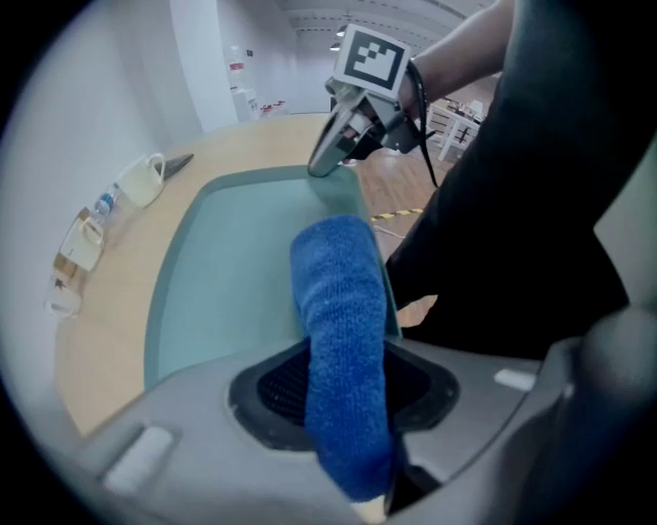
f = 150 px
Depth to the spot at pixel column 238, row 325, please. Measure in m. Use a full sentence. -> The spot at pixel column 238, row 325 has a depth from the camera of 0.117 meters.
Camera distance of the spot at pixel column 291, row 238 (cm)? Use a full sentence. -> The range from the camera to the spot at pixel column 291, row 238 is 16.1 centimeters.
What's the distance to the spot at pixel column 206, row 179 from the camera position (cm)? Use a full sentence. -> In camera coordinates, the spot at pixel column 206, row 179 has a depth of 22.2 centimeters.
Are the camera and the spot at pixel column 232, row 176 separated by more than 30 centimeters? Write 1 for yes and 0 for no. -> 0
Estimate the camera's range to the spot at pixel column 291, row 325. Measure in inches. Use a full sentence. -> The range from the camera to the spot at pixel column 291, row 325 is 4.7 inches.
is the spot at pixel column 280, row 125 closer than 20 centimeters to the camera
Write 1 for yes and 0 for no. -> 0
